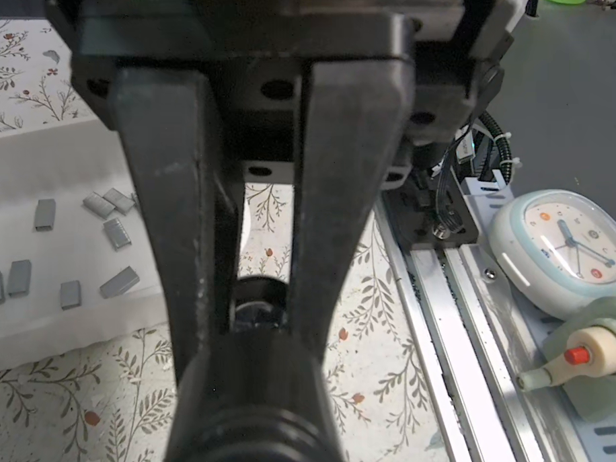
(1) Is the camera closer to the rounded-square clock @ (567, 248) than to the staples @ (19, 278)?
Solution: no
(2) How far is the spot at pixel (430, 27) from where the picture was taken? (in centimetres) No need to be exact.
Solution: 10 cm
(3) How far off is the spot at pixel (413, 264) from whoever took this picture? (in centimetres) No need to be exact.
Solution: 40 cm
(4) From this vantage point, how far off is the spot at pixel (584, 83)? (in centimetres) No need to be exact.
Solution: 58 cm
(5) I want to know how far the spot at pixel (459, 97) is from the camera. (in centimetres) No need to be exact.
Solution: 11 cm
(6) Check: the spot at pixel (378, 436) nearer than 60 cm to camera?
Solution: yes
